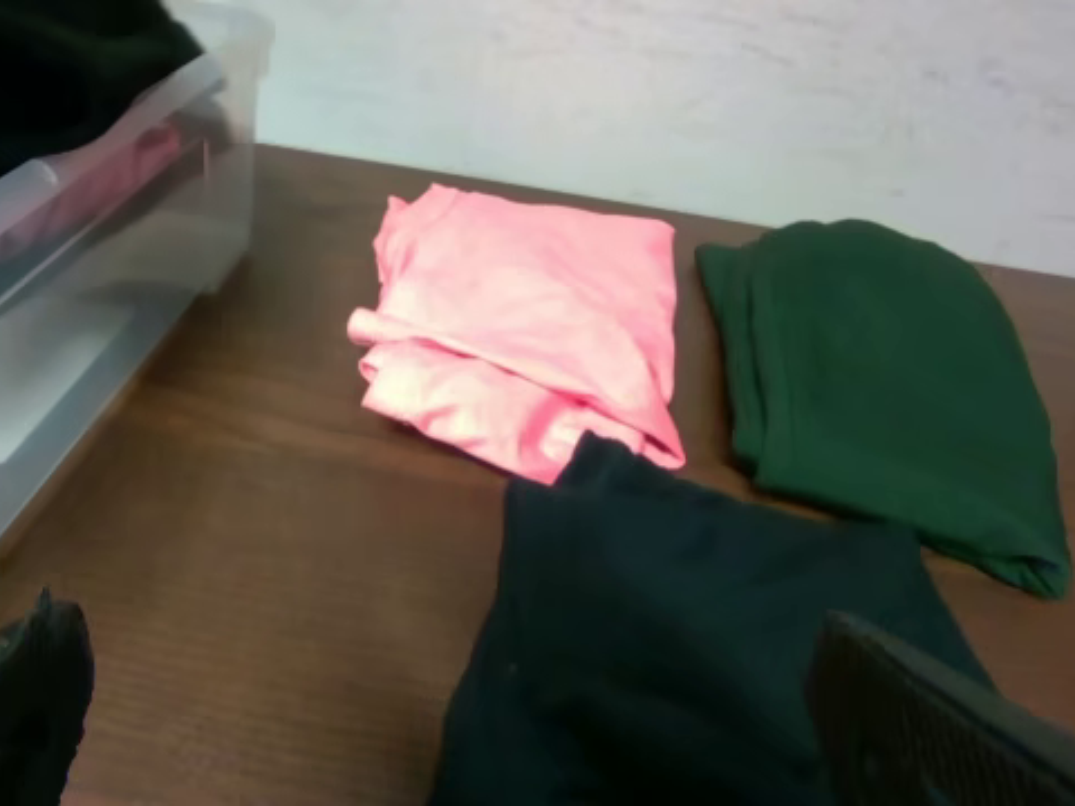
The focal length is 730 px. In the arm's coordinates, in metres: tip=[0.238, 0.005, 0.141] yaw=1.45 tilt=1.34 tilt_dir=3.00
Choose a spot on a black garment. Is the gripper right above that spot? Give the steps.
Black garment: pixel (625, 704)
Spot straight below the gripper: below the image
Gap right in the image ≈ 0.063 m
Gap up in the image ≈ 0.065 m
Image right, in the arm's axes = (cos(yaw), sin(yaw)) = (cos(1.45), sin(1.45)) = (0.121, 0.993)
Image up, in the arm's axes = (-sin(yaw), cos(yaw)) = (-0.993, 0.121)
Move = gap right × image right + gap up × image up = 0.063 × (0.121, 0.993) + 0.065 × (-0.993, 0.121) = (-0.057, 0.070) m
New position = tip + move = (0.238, 0.005) + (-0.057, 0.070) = (0.181, 0.075) m
Distance to move = √((-0.057)² + 0.070²) = 0.090 m
Lined up (within 0.02 m)? 0.090 ≥ 0.02, so no
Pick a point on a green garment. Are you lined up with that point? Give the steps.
Green garment: pixel (890, 415)
Spot straight below the gripper: below the image
Gap right in the image ≈ 0.215 m
Gap up in the image ≈ 0.211 m
Image right, in the arm's axes = (cos(yaw), sin(yaw)) = (cos(1.45), sin(1.45)) = (0.121, 0.993)
Image up, in the arm's axes = (-sin(yaw), cos(yaw)) = (-0.993, 0.121)
Move = gap right × image right + gap up × image up = 0.215 × (0.121, 0.993) + 0.211 × (-0.993, 0.121) = (-0.184, 0.239) m
New position = tip + move = (0.238, 0.005) + (-0.184, 0.239) = (0.054, 0.244) m
Distance to move = √((-0.184)² + 0.239²) = 0.302 m
Lined up (within 0.02 m)? 0.302 ≥ 0.02, so no
